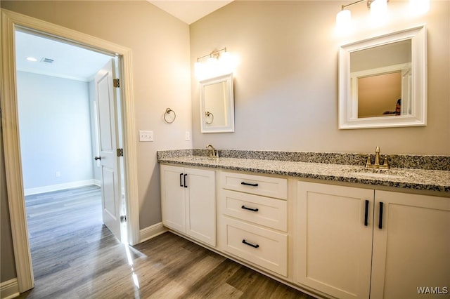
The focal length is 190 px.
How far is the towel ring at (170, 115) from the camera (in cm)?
228.7
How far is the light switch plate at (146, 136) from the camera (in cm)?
209.2
